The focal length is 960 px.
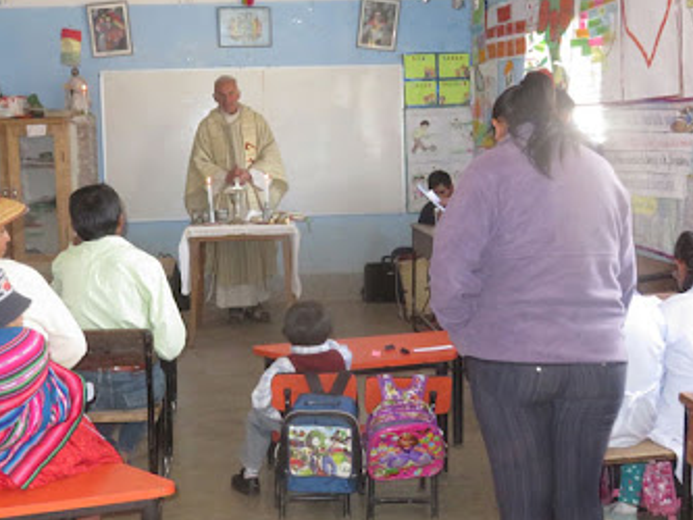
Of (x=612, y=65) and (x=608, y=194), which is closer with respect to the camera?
(x=608, y=194)

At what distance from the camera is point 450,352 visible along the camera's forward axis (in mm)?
3750

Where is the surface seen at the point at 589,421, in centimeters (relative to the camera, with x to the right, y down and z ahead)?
(58, 38, 234)

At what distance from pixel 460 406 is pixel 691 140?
1.59 metres

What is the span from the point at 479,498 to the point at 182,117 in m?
4.99

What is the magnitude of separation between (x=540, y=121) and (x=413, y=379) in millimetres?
1410

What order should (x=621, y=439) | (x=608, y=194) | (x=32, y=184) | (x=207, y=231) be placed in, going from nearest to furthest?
(x=608, y=194) < (x=621, y=439) < (x=207, y=231) < (x=32, y=184)

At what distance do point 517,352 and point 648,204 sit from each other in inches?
111

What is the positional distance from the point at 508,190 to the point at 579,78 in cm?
359

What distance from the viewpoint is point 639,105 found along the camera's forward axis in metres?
4.88

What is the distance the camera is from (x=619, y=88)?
5.10 meters

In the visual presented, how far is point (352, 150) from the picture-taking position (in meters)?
8.00

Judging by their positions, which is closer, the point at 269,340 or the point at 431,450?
the point at 431,450

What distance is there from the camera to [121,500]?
2244 millimetres

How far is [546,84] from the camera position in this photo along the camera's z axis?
2.28 metres

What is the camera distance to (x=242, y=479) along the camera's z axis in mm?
3787

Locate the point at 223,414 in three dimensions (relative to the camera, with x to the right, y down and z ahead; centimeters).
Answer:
(-61, 77, 480)

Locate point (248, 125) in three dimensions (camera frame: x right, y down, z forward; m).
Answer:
(-0.71, -0.98, 6.92)

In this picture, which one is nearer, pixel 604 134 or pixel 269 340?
pixel 604 134

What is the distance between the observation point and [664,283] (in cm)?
458

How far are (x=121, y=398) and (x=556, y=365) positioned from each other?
1.74 metres

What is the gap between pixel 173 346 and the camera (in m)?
3.51

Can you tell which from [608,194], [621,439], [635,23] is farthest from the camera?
[635,23]
